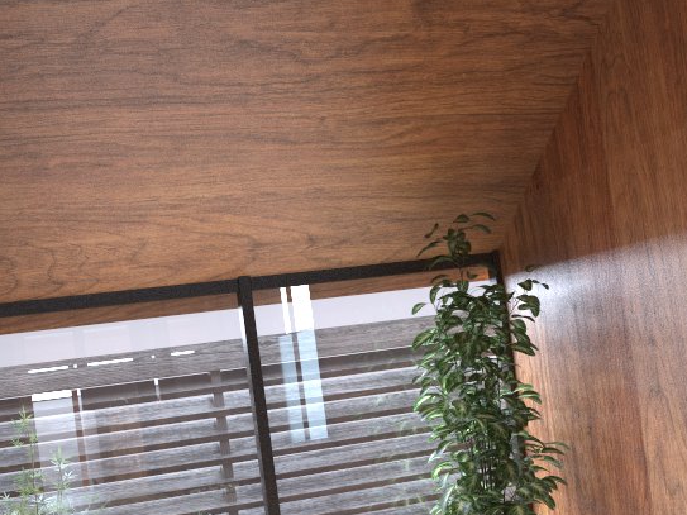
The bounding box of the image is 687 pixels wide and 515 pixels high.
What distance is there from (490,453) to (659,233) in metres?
1.16

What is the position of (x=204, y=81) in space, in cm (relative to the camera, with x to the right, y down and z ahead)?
(-46, -58, 382)

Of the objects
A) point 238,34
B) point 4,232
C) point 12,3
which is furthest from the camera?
point 4,232

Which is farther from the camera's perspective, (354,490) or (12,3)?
(354,490)

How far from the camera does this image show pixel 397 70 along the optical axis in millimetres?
4012

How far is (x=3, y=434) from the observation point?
4.43 m

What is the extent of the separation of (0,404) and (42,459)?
0.90 ft

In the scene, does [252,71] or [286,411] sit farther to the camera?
[286,411]

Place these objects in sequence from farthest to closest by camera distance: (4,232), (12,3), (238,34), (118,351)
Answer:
(118,351)
(4,232)
(238,34)
(12,3)

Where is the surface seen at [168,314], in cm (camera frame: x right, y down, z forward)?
(-72, 24, 468)

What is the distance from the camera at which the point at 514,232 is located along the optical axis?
16.1ft

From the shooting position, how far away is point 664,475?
3923 mm

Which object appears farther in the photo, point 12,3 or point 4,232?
point 4,232

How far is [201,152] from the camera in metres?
4.09

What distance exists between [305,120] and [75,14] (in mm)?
948

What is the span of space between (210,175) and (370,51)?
76cm

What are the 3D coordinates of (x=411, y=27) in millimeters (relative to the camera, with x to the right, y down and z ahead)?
(233, -777, 3865)

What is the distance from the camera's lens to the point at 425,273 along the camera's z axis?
502cm

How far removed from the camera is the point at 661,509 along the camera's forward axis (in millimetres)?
3962

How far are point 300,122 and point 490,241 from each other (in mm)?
1300

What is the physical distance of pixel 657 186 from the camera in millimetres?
3827

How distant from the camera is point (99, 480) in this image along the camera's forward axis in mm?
4513

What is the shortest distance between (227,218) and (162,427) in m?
0.92
